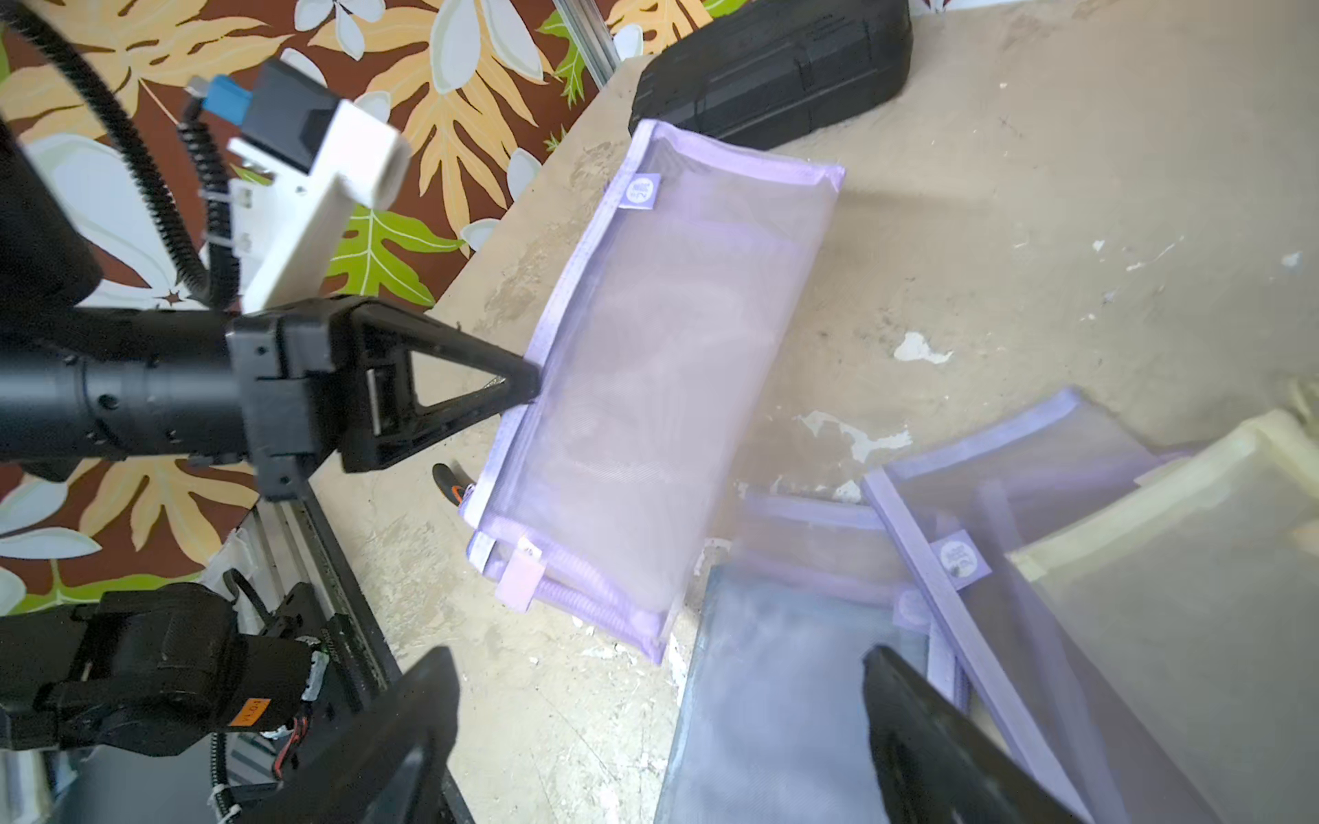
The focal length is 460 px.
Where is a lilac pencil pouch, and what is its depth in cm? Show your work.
Pixel: (588, 507)
Edge pixels: (553, 603), (729, 146)
Apparent size = √((729 - 553)² + (603 - 146)²) = 490 px
Actual size ≈ 23.4 cm
Depth = focal length · actual size / apparent size = 460 · 23.4 / 490 = 22.0 cm
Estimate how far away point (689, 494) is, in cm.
21.6
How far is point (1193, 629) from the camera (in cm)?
16.4
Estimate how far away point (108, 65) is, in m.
0.400
